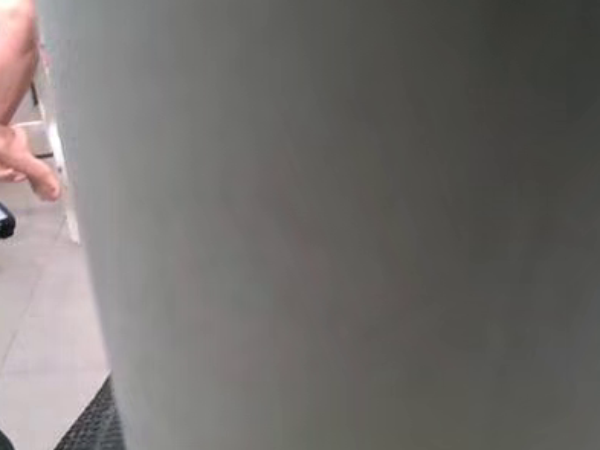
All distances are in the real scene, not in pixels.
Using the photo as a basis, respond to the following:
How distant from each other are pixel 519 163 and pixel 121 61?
33 mm

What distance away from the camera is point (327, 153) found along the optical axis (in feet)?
0.16

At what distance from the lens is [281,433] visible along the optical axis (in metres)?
0.06

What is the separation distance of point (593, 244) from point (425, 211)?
0.01 metres

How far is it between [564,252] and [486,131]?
12mm

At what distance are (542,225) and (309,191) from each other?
1.9 centimetres

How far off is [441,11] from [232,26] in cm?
1.6

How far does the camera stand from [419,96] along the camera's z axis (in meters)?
0.05

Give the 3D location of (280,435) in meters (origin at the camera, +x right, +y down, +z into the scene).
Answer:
(-0.002, 0.020, 0.057)

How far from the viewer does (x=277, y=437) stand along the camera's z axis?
0.06 metres

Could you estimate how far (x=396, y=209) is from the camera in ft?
0.16

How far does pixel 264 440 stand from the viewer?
0.06 metres

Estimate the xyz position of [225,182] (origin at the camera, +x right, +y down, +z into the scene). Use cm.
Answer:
(-0.6, -0.4, 5.1)

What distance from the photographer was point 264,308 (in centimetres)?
5.3

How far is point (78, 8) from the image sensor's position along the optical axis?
0.05 m

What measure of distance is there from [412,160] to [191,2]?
0.069 ft

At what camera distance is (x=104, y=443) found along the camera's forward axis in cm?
6.8

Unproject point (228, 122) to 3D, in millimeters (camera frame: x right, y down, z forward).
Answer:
(-6, -8, 50)
